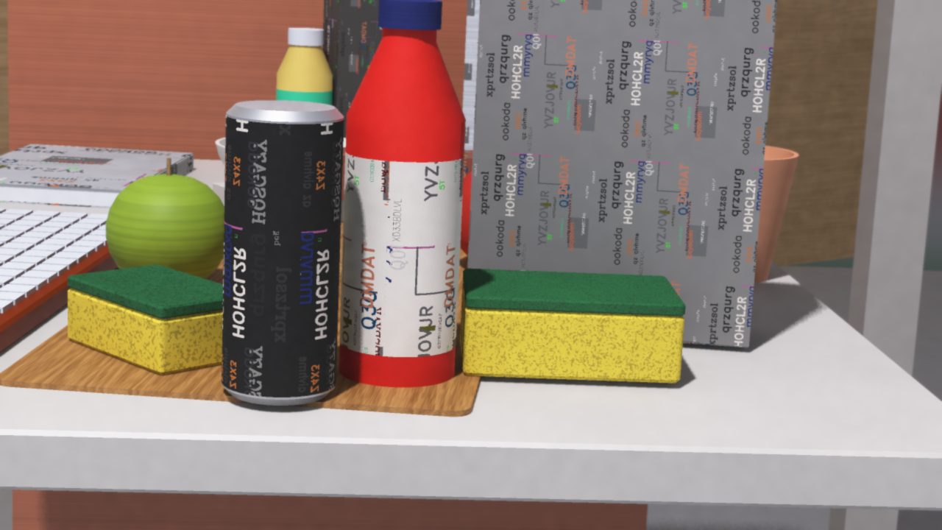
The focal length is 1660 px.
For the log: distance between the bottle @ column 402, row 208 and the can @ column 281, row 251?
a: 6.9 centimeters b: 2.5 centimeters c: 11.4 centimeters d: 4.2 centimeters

a

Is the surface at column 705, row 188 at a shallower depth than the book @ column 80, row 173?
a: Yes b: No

a

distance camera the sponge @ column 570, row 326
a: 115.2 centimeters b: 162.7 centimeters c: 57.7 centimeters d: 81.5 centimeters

d

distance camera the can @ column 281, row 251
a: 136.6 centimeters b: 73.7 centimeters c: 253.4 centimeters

b

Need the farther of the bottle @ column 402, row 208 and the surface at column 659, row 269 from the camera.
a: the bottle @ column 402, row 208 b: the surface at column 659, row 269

b

